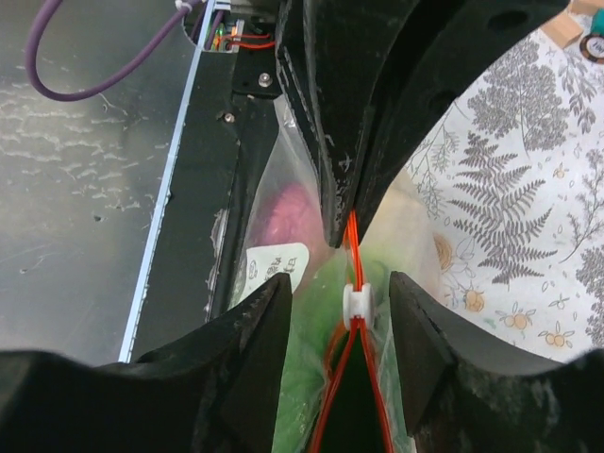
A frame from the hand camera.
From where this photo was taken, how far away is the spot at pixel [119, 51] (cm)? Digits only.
45.4
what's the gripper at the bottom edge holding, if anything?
Nothing gripped; its open jaws are either side of the white bead
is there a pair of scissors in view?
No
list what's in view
Sheer bag, orange cord, white bead, black gripper jaws, purple cable, leaf-print cloth, wooden blocks
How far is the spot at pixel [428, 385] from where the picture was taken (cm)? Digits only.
7.8
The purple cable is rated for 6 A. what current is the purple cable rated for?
The purple cable is rated for 6 A.
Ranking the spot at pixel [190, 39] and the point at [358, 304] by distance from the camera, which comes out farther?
spot at pixel [190, 39]
